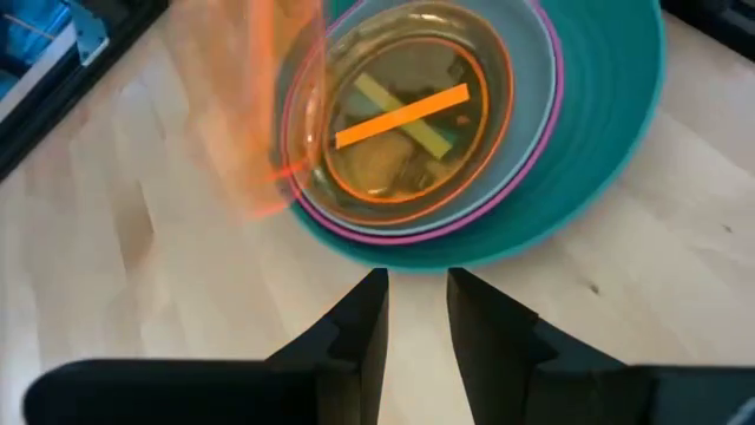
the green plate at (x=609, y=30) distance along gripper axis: 5.8 inches.
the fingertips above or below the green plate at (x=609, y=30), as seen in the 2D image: Below.
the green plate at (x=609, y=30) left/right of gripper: Right.
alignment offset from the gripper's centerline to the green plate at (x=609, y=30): 4.8 inches to the right and 3.2 inches up.
